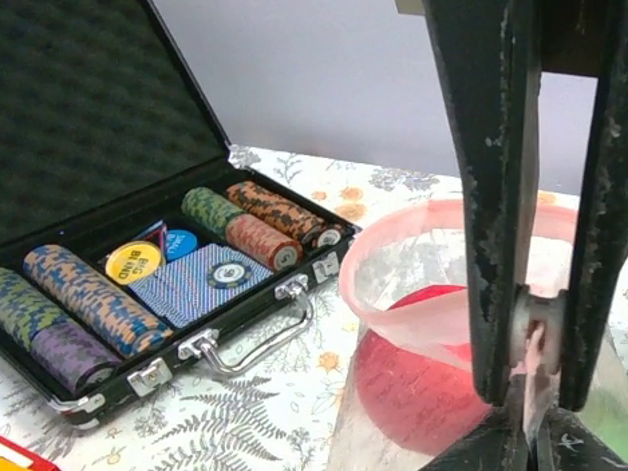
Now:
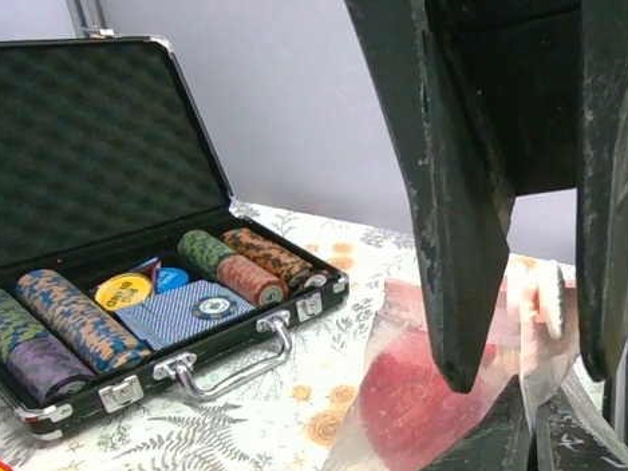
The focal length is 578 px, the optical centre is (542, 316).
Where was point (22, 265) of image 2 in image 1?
[24, 241]
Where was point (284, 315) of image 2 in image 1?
[302, 279]
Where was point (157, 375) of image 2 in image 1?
[182, 355]
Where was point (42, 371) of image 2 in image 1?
[67, 361]
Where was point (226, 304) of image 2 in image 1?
[241, 270]
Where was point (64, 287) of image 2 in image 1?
[73, 263]
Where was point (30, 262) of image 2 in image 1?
[31, 237]
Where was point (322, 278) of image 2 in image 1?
[335, 234]
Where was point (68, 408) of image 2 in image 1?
[101, 398]
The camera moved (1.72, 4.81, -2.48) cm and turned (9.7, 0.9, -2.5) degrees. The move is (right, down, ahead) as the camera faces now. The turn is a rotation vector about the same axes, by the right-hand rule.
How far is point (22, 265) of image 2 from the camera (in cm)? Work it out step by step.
In image 1: (24, 241)
Lens distortion: too large to triangulate
Depth: about 56.2 cm
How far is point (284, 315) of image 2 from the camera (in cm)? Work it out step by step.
In image 1: (302, 279)
Lens distortion: small
With the camera's turn undone = (302, 279) rotated by (-9.7, -0.9, 2.5) degrees = (290, 366)
Shift in y = 366 - 315 = 51 px
Pixels from centre = 366 - 316 = 50 px
Depth = (focal length * move down - pixels from centre * move ahead) / shift = (578 * 4.81 - 50 * (-2.48)) / 51 = (2780.18 - (-124)) / 51 = 2904.18 / 51 = 56.9 cm
